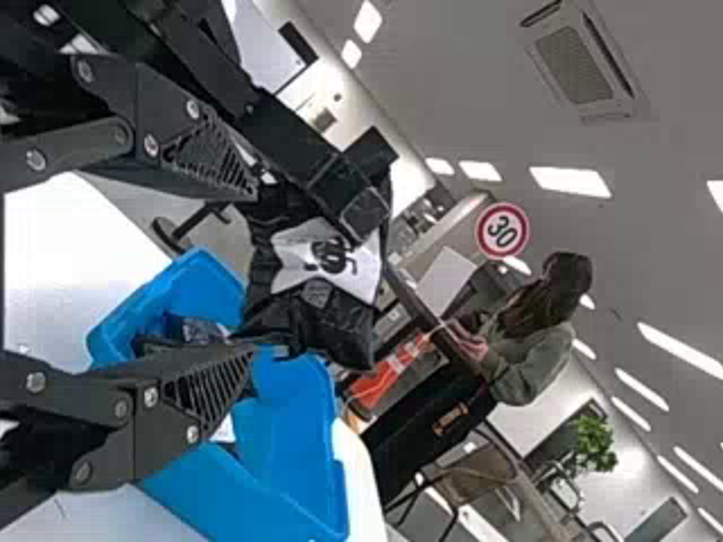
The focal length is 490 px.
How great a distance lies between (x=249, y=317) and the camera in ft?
1.007

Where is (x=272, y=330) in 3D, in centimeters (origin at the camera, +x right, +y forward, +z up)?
(-5.2, 30.1, -3.6)

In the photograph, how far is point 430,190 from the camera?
717.0 cm

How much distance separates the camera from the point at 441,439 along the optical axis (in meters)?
1.900

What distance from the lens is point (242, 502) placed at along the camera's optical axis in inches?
13.44

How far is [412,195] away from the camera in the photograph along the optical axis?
7125 millimetres

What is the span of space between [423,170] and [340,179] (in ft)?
23.261

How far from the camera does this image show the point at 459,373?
75.38 inches

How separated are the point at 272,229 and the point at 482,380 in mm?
1714

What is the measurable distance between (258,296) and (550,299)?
1807mm

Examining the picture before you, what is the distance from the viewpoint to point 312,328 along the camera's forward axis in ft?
0.999

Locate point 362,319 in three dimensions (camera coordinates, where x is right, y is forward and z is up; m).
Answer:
(0.001, 0.305, -0.030)

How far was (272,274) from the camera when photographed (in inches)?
11.85

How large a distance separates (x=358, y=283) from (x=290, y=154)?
0.084 m

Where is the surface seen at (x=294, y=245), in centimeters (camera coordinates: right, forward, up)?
(-3.8, 29.4, 1.5)

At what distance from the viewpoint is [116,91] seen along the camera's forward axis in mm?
122
